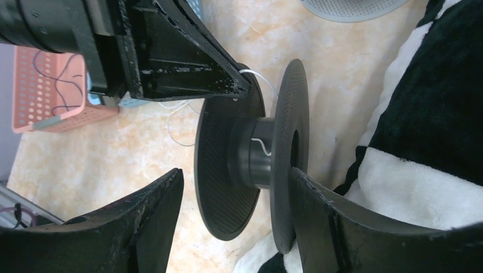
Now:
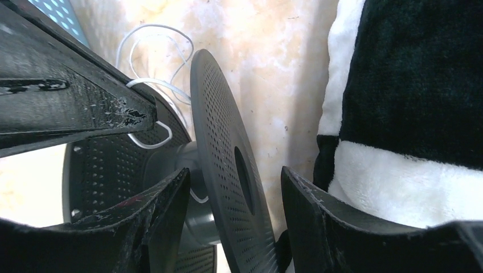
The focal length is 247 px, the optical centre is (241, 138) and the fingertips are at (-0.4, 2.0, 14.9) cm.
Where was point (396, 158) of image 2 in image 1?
[394, 159]
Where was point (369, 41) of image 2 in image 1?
[405, 79]
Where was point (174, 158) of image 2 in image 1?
[254, 123]
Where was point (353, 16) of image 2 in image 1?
[406, 59]
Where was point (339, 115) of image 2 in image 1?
[374, 131]
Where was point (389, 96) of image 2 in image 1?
[403, 118]
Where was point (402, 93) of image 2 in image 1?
[410, 117]
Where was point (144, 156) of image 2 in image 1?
[237, 115]
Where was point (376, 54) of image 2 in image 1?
[405, 89]
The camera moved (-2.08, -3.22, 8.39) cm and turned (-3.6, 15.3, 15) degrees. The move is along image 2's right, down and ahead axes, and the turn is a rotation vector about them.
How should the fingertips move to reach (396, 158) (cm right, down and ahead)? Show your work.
Same point in image 1: (394, 159)
Lens distortion: small
Without the rotation = (394, 159) rotated by (3.6, -15.3, -15) degrees = (313, 114)
Shift in x = 313 - 396 = -83 px
Pixels from centre = 313 - 241 = 72 px
Depth = (focal length * move right - pixels from centre * move ahead) / shift = (247 * (-2.08) - 72 * 8.39) / (-83) = (-513.76 - 604.08) / (-83) = -1117.84 / (-83) = 13.5 cm
Right of the camera = (x - centre x) * depth / focal length = (396 - 241) * 13.5 / 247 = 8.5 cm
Down from the camera = (y - centre y) * depth / focal length = (158 - 138) * 13.5 / 247 = 1.1 cm
From the fingertips = (right, down, depth) - fingertips = (8.5, 1.1, 13.5) - (-0.4, 2.0, 14.9) = (8.9, -0.9, -1.4) cm
Between the fingers? no
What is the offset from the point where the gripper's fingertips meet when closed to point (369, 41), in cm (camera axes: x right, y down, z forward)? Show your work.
Same point in image 1: (405, 79)
Lens distortion: small
Without the rotation = (405, 79) rotated by (3.6, -15.3, -15) degrees = (306, 42)
Shift in x = 306 - 369 = -63 px
Pixels from centre = 306 - 241 = 65 px
Depth = (focal length * move right - pixels from centre * move ahead) / shift = (247 * (-2.08) - 65 * 8.39) / (-63) = (-513.76 - 545.35) / (-63) = -1059.11 / (-63) = 16.8 cm
Right of the camera = (x - centre x) * depth / focal length = (369 - 241) * 16.8 / 247 = 8.7 cm
Down from the camera = (y - centre y) * depth / focal length = (41 - 138) * 16.8 / 247 = -6.6 cm
From the fingertips = (right, down, depth) - fingertips = (8.7, -6.6, 16.8) - (-0.4, 2.0, 14.9) = (9.1, -8.6, 1.9) cm
Between the fingers? no
